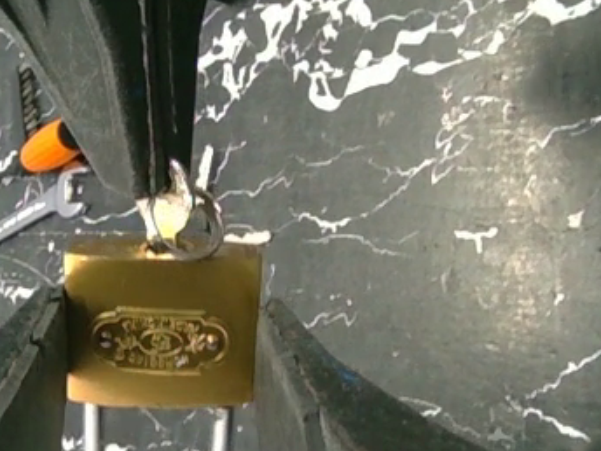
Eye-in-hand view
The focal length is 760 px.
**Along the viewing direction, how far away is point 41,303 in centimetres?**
Depth: 12.7cm.

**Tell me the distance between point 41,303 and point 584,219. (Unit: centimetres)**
About 18.5cm.

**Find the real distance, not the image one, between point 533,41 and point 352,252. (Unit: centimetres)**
Somewhere around 10.4cm.

